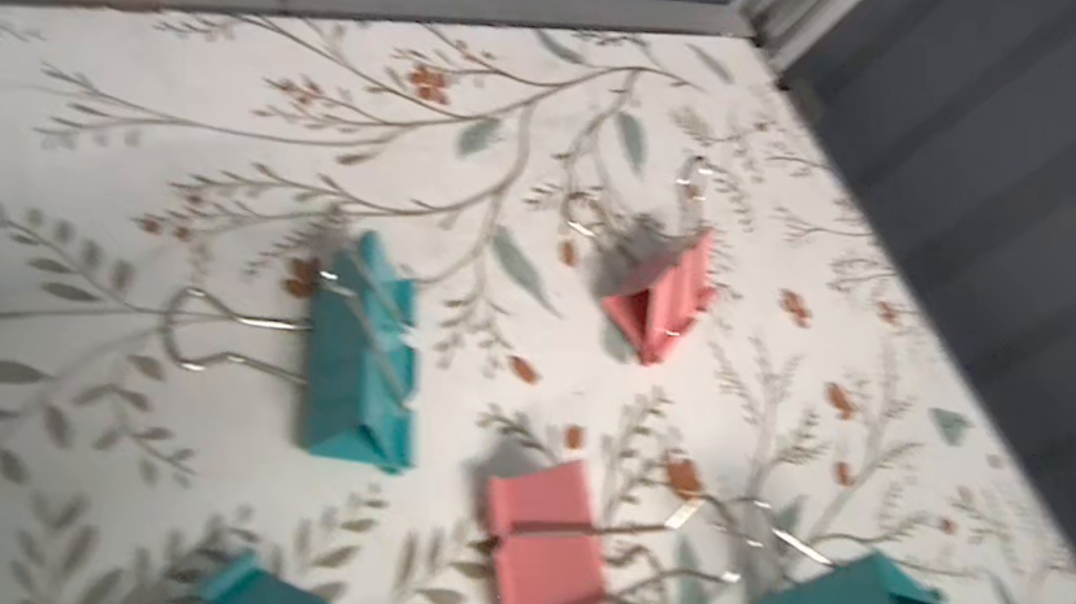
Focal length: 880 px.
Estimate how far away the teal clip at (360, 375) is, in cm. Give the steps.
Actual span: about 5.1 cm
Opposite edges: (356, 459), (368, 232)
Apparent span = sqrt((368 - 356)^2 + (459 - 232)^2) = 227 px
Depth = focal length * actual span / apparent span = 880 * 5.1 / 227 = 19.8 cm
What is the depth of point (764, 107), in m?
0.437
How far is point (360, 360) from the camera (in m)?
0.200
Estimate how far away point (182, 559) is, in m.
0.174
